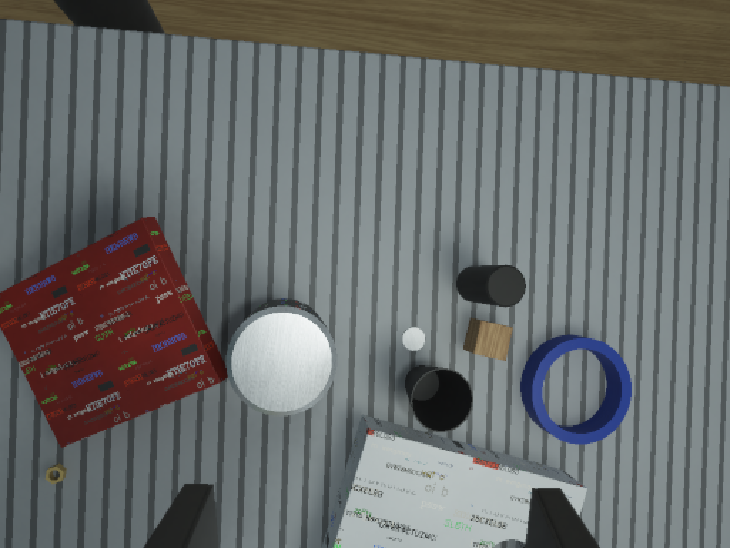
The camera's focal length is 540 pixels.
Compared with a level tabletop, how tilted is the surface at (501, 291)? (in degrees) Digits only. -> 0
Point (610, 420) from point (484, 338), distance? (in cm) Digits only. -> 14.3
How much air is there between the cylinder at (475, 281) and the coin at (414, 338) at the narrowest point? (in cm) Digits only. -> 4.7
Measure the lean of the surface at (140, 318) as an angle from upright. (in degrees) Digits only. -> 68
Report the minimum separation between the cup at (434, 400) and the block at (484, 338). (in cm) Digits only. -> 2.8
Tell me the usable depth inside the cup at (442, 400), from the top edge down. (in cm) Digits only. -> 6.2
